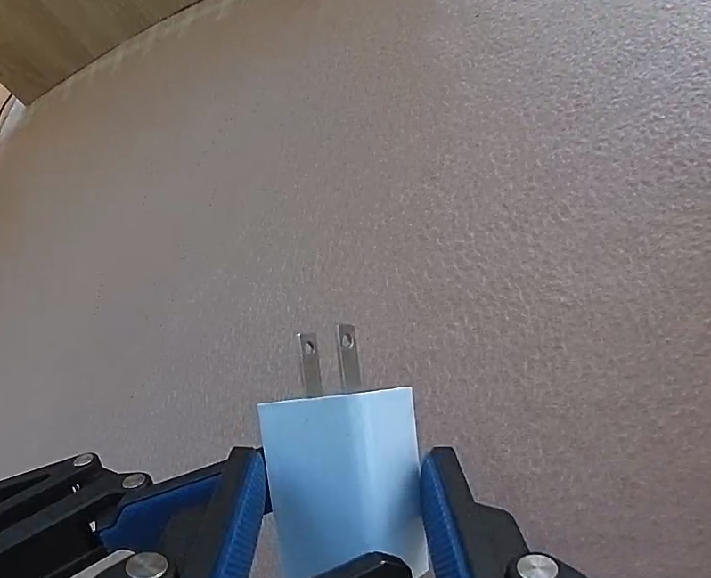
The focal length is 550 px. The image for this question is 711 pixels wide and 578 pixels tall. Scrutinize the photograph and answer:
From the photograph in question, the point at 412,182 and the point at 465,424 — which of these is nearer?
the point at 465,424

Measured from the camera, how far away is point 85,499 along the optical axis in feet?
0.41

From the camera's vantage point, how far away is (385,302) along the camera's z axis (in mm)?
225

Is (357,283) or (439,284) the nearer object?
(439,284)

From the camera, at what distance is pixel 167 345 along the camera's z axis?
0.28 metres

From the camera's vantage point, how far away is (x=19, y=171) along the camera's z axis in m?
0.51

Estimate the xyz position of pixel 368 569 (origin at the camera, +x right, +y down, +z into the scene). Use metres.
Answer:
(0.003, 0.053, 0.095)

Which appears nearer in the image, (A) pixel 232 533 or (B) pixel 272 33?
(A) pixel 232 533

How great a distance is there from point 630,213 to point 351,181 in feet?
0.42

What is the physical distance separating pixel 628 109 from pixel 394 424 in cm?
16.8

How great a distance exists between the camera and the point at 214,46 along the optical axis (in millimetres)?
378

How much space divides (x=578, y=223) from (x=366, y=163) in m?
0.11

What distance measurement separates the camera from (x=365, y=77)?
28.0 centimetres

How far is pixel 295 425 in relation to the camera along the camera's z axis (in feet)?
0.40

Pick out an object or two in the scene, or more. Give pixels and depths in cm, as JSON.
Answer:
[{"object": "white charger", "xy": [342, 479], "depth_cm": 11.4}]

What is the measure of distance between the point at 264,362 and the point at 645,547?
6.90 inches

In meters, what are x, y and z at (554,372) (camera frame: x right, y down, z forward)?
(0.069, 0.028, 0.180)

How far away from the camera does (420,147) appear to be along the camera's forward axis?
244 millimetres
